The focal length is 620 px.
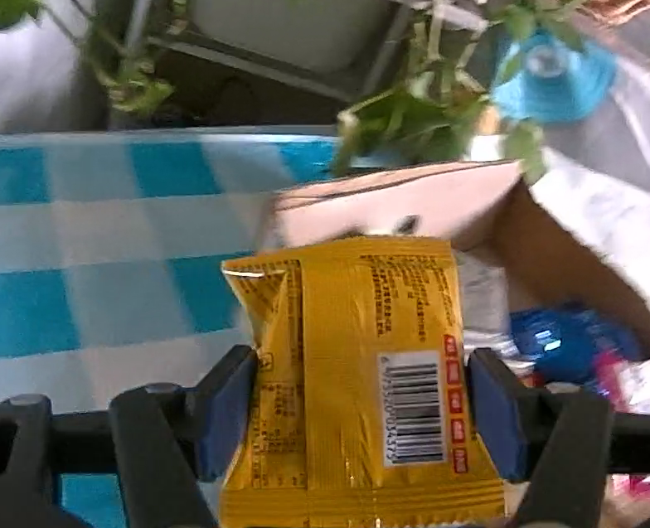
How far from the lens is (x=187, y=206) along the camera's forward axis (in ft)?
1.236

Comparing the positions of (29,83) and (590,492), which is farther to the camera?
(29,83)

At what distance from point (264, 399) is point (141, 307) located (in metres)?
0.182

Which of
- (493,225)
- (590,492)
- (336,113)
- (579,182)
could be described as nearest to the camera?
(590,492)

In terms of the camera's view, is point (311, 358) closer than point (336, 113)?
Yes

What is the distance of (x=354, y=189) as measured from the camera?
0.292 m

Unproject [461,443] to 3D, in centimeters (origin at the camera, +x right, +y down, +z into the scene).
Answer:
(3.1, 4.2, 13.8)

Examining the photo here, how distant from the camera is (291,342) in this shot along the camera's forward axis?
151 millimetres

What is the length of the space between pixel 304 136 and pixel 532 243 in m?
0.195

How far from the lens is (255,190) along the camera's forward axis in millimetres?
411

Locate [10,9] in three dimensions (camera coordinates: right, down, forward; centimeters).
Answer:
(-14.1, -10.8, 23.1)

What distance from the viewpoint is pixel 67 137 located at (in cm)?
38.4

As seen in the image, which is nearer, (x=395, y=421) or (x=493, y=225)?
(x=395, y=421)

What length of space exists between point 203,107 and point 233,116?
45 millimetres

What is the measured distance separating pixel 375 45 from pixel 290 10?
92 millimetres

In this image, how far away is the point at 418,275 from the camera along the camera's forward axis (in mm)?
155

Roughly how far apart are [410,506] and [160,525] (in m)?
0.084

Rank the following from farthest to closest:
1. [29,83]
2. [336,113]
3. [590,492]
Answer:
[336,113]
[29,83]
[590,492]

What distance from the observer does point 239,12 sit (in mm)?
584

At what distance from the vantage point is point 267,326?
158mm

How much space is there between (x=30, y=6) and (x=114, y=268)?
0.145 m

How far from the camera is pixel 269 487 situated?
0.455ft

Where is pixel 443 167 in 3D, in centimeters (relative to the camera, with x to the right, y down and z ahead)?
(6.4, -5.1, 32.6)
